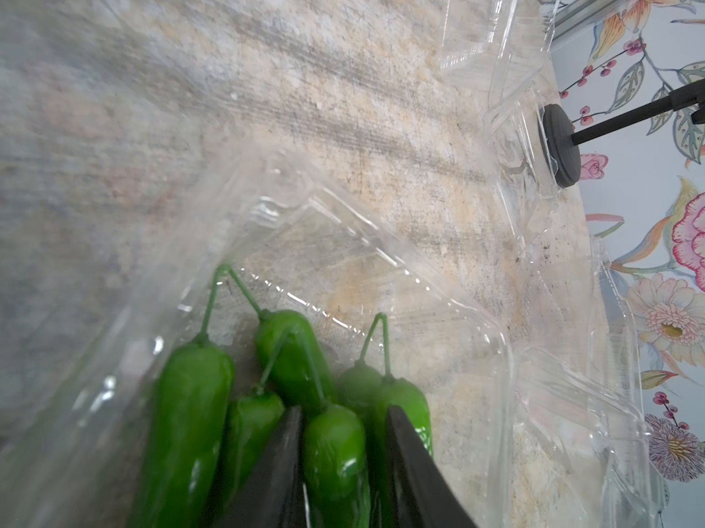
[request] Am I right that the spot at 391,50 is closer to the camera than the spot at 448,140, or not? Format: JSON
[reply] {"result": true}
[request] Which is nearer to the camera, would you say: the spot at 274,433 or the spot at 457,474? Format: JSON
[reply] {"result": "spot at 274,433"}
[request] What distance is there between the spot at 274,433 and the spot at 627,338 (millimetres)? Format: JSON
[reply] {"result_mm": 667}
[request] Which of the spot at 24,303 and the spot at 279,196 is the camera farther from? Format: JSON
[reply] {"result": "spot at 279,196"}
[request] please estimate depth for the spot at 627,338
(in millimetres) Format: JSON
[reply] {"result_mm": 524}
